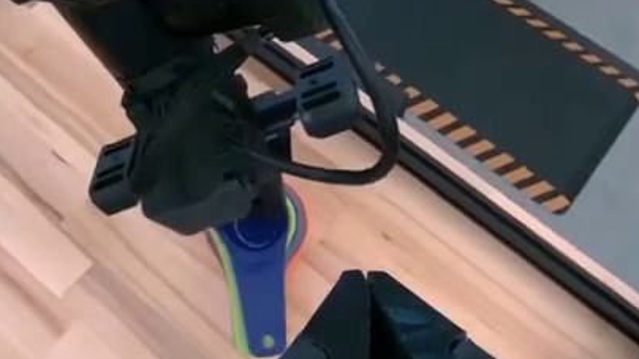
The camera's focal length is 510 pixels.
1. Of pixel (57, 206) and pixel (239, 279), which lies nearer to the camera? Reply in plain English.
Pixel (239, 279), by the look of it.
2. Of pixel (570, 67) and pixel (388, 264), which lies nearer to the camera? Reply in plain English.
Pixel (388, 264), by the look of it.
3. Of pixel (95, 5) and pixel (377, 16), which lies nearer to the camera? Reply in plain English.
Pixel (95, 5), by the look of it.
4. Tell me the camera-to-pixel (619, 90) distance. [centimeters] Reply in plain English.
151.4 cm or so.
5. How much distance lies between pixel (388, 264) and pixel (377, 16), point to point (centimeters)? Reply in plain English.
Approximately 124.7 cm.
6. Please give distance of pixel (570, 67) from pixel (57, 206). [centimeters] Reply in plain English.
It's about 149.3 cm.
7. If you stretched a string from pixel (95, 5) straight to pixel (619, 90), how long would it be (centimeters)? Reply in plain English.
About 162.4 cm, straight-line.
